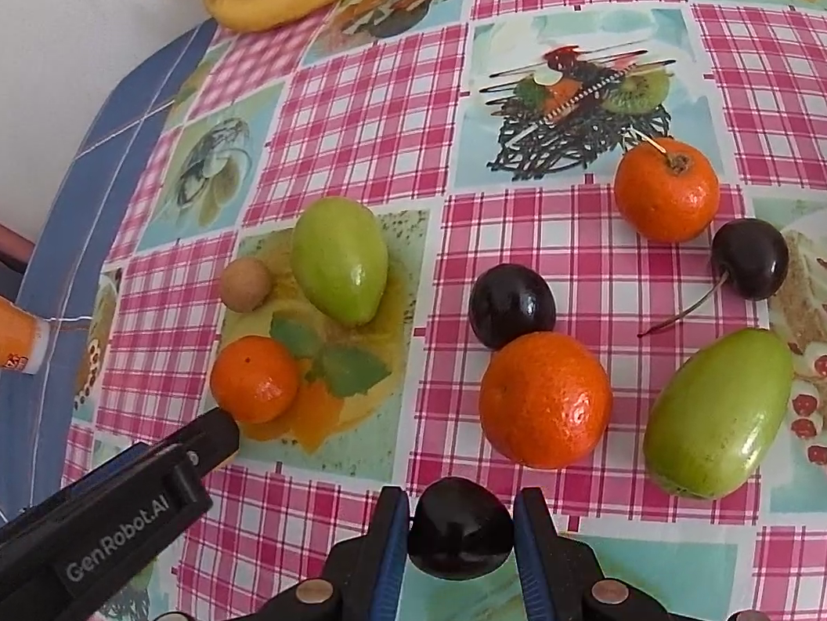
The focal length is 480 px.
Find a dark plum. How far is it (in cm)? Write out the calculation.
Pixel: (509, 304)
Edge pixels: (469, 317), (549, 288)
Size in pixels = sqrt((549 - 469)^2 + (317 - 288)^2) = 85 px
True size: about 2.8 cm
Depth = focal length * true size / size in pixels = 480 * 2.8 / 85 = 15.8 cm
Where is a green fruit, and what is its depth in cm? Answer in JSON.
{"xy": [718, 414], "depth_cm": 11.1}
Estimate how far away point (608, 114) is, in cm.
18.0
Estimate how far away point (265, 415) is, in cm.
18.5
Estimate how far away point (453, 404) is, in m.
0.17
